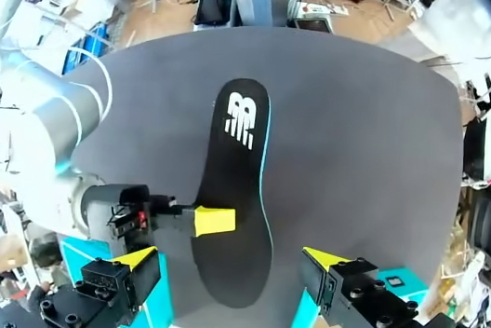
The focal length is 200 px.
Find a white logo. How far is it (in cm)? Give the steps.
Pixel: (242, 108)
Edge pixels: (229, 119), (254, 122)
Size in pixels = √((254 − 229)² + (122 − 119)²) = 25 px
Real size ≈ 2.5 cm
Depth = focal length × real size ÷ size in pixels = 200 × 2.5 ÷ 25 = 20.0 cm
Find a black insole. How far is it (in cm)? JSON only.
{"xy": [233, 260], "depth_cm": 19.6}
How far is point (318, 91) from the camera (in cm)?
40.5
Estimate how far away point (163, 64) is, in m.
0.468
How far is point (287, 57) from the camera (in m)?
0.408
